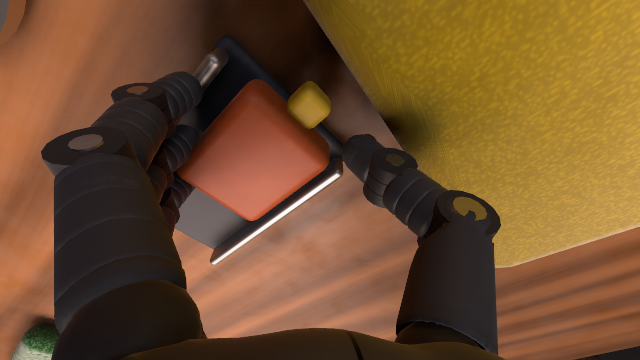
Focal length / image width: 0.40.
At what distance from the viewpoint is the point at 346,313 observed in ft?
0.96

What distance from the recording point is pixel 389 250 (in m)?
0.22

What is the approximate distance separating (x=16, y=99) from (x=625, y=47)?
0.917ft

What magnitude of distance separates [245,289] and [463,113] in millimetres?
247

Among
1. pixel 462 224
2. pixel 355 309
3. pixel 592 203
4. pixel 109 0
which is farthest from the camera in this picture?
pixel 355 309

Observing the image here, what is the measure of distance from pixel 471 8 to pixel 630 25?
5.4 centimetres

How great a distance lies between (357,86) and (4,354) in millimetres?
628

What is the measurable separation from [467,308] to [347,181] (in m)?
0.12

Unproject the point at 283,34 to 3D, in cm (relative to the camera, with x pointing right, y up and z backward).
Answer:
(-1.7, 6.8, -12.5)

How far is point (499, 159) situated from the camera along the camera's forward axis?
12.3cm

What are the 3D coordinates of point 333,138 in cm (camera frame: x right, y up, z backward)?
(0.8, 2.4, -15.2)

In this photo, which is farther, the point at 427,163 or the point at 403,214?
the point at 427,163

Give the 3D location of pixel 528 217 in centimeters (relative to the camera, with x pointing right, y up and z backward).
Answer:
(11.3, -2.0, -14.6)

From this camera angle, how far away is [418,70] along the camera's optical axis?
0.327ft

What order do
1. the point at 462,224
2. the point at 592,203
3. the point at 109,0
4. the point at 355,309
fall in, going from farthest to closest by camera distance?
the point at 355,309
the point at 592,203
the point at 109,0
the point at 462,224

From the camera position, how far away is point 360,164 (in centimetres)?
11.9

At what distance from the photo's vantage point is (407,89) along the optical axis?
10.5 centimetres

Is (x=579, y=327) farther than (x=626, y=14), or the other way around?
(x=579, y=327)

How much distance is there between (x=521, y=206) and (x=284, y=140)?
128 millimetres

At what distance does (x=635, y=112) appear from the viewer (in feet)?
0.35

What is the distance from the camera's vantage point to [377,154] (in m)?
0.12

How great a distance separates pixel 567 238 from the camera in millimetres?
156

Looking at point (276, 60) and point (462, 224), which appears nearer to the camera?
point (462, 224)
